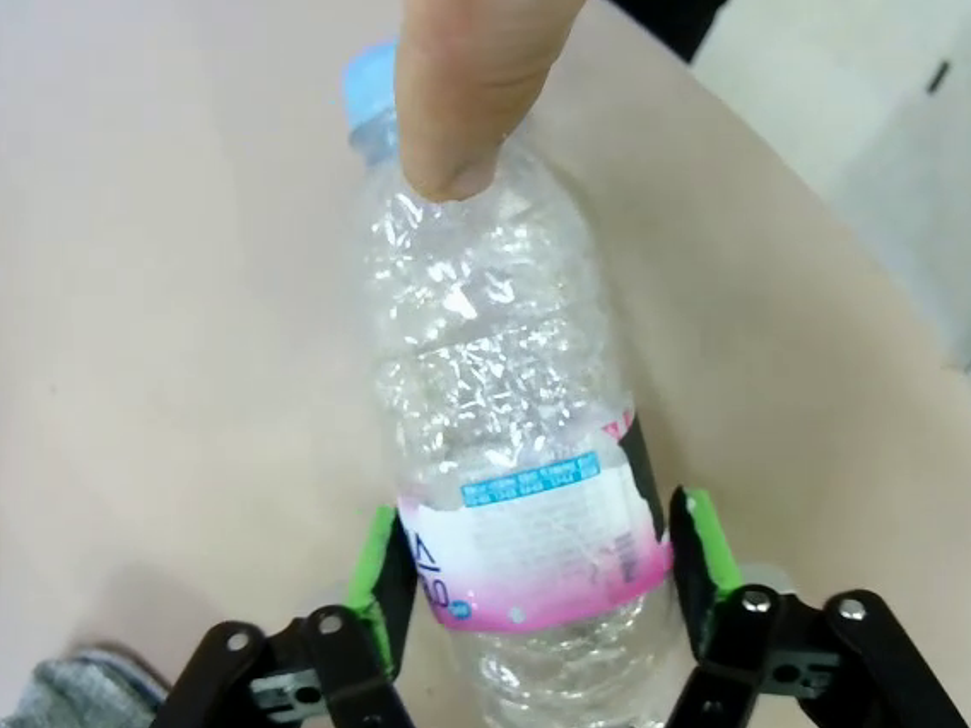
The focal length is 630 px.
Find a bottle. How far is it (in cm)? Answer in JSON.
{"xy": [529, 503], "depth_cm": 11.3}
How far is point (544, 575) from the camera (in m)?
0.112
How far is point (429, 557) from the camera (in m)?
0.120
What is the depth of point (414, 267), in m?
0.121
